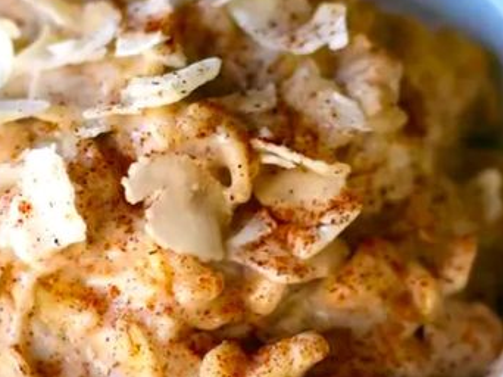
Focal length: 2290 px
approx. length of the coconut flake at x=161, y=89 - 14 millimeters
the food in bowl distance from viewpoint - 223 millimeters
